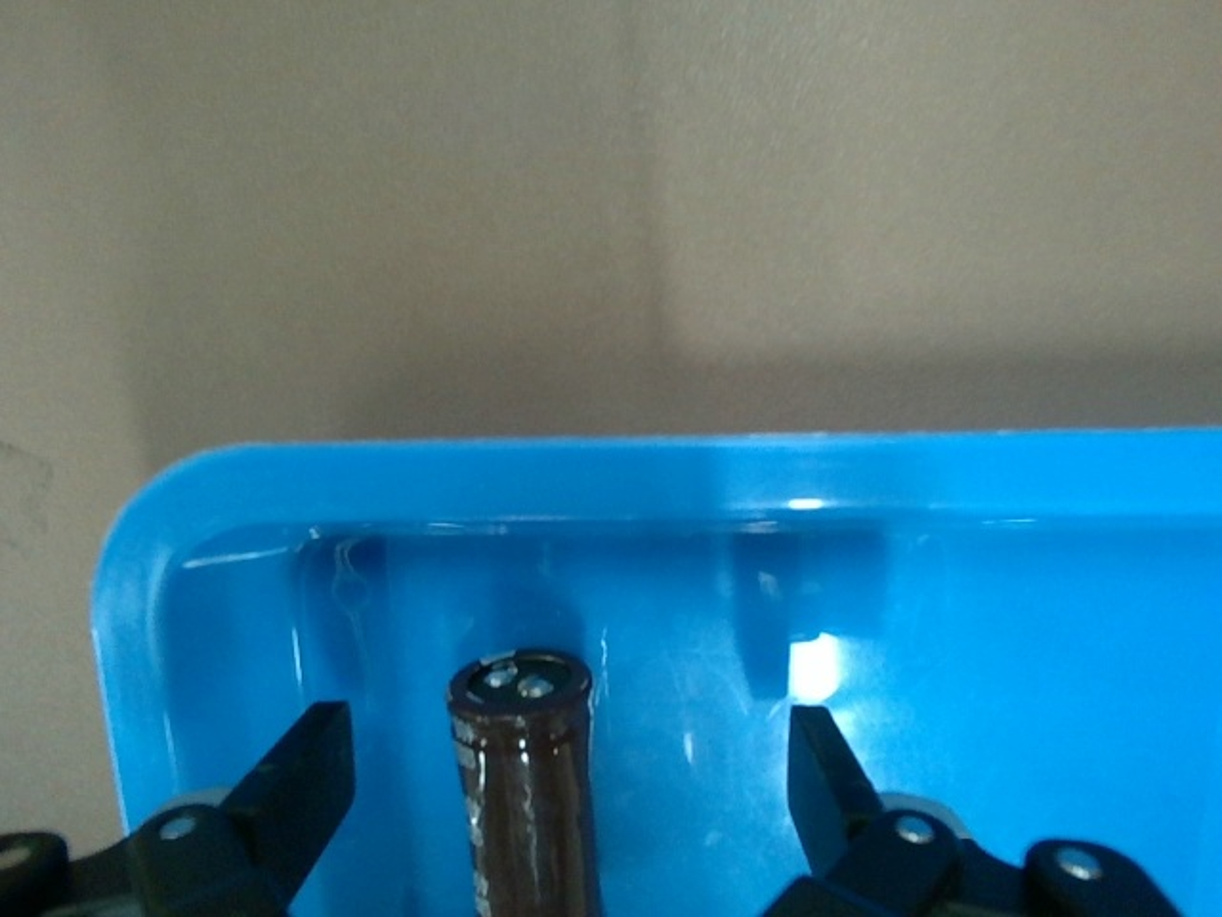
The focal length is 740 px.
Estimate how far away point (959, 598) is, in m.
0.156
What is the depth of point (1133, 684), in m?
0.157
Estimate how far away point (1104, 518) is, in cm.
12.4
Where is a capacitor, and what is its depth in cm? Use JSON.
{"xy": [526, 805], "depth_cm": 14.3}
